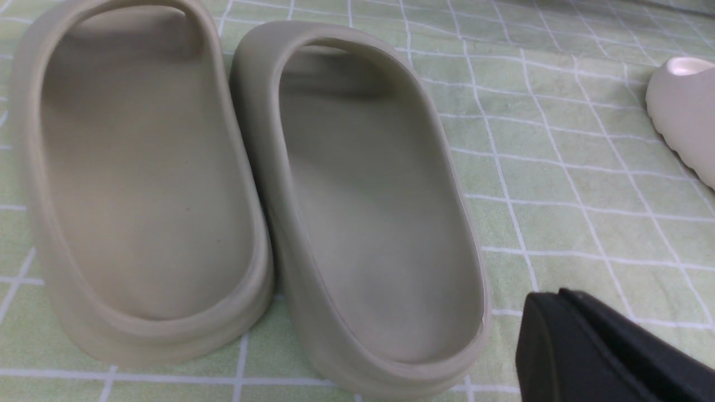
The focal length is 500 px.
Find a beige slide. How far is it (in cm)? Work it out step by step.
Position in the image: (358, 212)
Opposite edges: (271, 230), (455, 181)
Apparent span = sqrt((455 - 271)^2 + (230 - 181)^2) = 190 px
True span ≈ 9.3 cm
Depth = focal length * true span / apparent span = 500 * 9.3 / 190 = 24.5 cm
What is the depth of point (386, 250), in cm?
24.5
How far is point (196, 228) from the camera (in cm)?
23.1
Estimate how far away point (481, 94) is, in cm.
38.1
